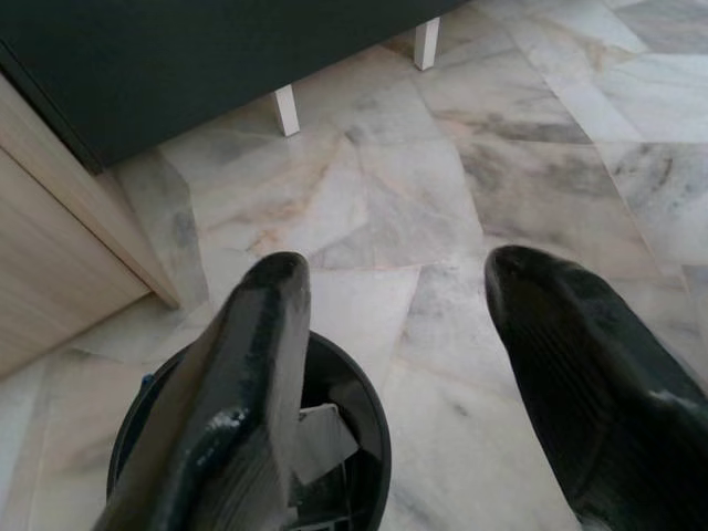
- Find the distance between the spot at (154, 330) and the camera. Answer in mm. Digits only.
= 829
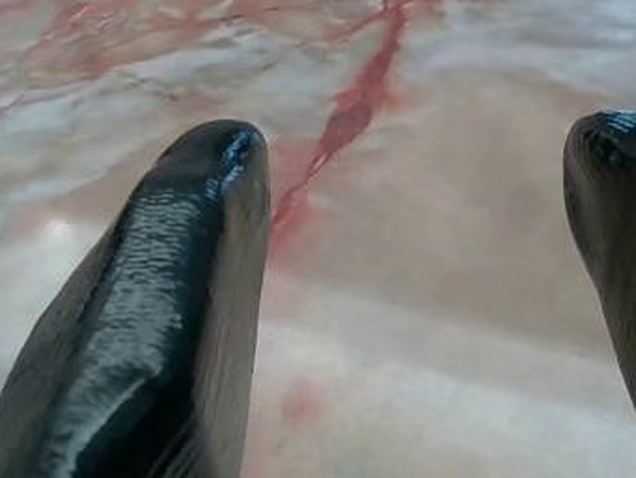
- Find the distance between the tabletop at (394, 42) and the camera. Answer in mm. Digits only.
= 336
